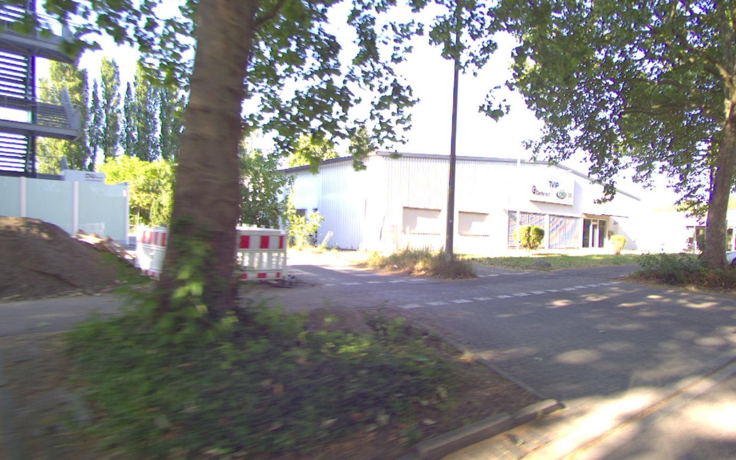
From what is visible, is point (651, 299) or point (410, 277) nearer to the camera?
point (651, 299)

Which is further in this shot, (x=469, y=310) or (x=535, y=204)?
(x=535, y=204)

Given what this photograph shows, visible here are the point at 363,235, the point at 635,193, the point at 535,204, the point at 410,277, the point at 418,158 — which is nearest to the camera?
the point at 410,277

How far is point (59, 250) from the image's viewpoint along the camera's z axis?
8.38 metres

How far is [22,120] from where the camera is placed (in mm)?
18825

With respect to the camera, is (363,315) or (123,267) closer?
(123,267)

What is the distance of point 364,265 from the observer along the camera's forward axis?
1496cm

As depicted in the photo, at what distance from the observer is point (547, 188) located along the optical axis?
33164 millimetres

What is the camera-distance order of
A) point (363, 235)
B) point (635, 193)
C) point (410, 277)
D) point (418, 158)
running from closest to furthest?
point (410, 277) → point (363, 235) → point (418, 158) → point (635, 193)

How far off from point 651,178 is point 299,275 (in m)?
24.9

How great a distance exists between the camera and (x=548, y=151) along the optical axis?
1911 cm

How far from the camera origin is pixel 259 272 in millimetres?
9353

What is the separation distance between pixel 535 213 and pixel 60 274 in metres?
29.7

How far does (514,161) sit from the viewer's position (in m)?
30.6

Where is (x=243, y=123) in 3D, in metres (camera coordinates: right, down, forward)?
(-1.11, -0.92, 4.24)

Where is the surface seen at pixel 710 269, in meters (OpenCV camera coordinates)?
(10.28, 1.13, 14.03)

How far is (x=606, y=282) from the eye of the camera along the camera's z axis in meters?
13.6

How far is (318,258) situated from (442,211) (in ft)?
37.0

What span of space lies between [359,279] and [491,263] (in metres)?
8.02

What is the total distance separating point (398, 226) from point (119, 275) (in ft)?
68.8

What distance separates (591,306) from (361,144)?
5686 millimetres

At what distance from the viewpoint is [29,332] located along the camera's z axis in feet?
16.7

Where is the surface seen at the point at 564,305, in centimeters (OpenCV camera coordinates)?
(400, 149, 951)
